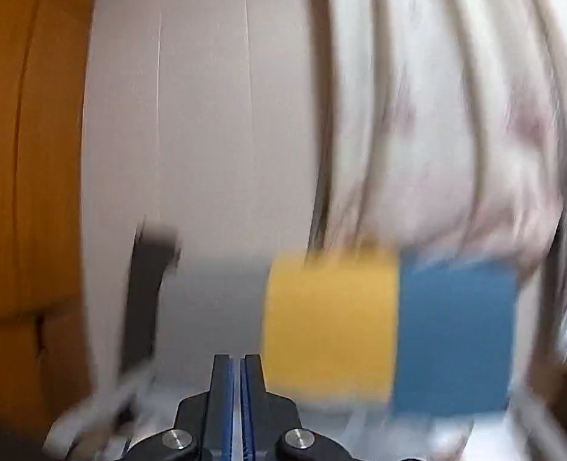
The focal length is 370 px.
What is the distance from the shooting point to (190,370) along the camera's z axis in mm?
1076

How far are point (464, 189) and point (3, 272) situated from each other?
1580mm

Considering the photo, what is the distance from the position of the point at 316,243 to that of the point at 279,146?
36.6 cm

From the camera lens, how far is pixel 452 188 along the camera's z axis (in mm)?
1069

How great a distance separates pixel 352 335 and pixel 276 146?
0.691 metres

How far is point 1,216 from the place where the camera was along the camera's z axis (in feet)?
3.411

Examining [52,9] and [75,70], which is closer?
[52,9]

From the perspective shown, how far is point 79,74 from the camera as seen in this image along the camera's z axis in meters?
1.406

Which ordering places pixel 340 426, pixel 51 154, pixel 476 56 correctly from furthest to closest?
pixel 51 154
pixel 476 56
pixel 340 426

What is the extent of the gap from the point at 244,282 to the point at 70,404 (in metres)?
0.986

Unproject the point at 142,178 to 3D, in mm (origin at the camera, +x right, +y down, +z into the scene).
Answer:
(-555, -213, 1391)

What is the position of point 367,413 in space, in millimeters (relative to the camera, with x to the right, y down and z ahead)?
(239, 484, 899)

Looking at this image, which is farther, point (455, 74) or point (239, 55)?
point (239, 55)

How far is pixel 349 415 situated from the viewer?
87.5cm

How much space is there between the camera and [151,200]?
1386 mm

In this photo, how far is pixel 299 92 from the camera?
50.11 inches

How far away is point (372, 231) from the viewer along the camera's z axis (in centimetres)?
113.2

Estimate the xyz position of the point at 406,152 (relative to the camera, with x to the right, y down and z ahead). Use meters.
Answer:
(0.387, -0.247, 1.101)

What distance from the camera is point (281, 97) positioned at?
1287 mm

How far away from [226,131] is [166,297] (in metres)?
0.637

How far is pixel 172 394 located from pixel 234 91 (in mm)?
1092

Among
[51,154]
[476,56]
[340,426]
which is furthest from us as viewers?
[51,154]
